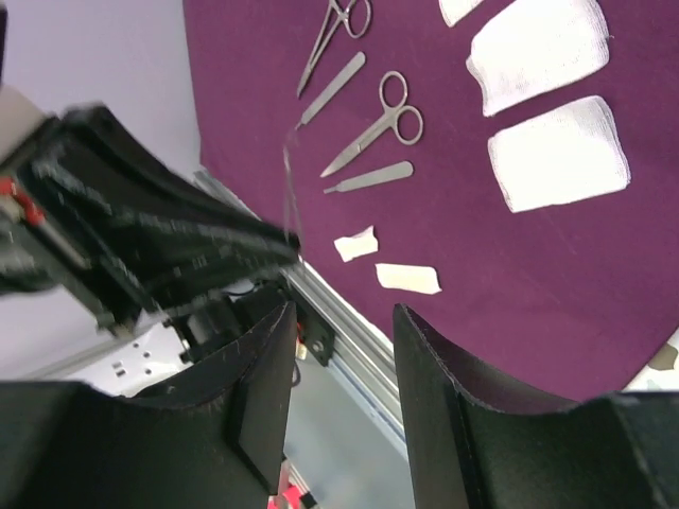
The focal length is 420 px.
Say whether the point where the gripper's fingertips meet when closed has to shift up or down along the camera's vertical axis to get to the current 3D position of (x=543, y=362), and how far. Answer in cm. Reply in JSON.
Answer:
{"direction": "down", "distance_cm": 4.8}

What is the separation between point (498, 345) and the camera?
11.70 inches

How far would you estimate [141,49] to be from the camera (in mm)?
538

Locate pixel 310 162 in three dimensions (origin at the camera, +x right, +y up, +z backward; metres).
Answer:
(-0.037, 0.096, -0.406)

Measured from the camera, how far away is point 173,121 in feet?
2.04

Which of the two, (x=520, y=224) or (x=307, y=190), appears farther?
(x=307, y=190)

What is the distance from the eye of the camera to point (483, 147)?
9.83 inches

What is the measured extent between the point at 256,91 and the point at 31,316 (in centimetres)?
52.1

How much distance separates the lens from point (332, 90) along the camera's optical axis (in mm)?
340

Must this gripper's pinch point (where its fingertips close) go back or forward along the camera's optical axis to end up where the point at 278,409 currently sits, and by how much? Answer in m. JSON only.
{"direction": "back", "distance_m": 0.039}

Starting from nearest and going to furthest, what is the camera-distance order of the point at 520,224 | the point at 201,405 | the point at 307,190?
the point at 201,405 < the point at 520,224 < the point at 307,190

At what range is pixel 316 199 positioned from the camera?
0.42 metres

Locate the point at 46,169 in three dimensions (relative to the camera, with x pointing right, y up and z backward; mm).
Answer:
(-120, 37, -164)

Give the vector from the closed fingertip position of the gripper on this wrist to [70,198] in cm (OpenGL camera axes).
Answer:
(-11.6, 4.4, -2.5)

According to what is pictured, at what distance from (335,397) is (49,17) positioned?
22.26 inches

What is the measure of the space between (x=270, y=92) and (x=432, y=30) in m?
0.22

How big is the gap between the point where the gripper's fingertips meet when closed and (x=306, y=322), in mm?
388

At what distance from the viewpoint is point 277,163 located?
0.46m

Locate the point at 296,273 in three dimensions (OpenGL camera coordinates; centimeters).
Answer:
(-6.4, -1.5, -52.0)

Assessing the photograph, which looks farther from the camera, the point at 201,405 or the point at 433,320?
the point at 433,320

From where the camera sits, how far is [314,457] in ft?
2.36

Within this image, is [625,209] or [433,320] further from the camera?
[433,320]

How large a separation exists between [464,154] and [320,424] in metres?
0.51

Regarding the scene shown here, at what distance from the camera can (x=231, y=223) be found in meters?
0.21

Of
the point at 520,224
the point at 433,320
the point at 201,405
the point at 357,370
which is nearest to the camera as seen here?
the point at 201,405

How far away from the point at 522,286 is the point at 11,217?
267 millimetres

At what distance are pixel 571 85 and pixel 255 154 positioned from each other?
14.49 inches
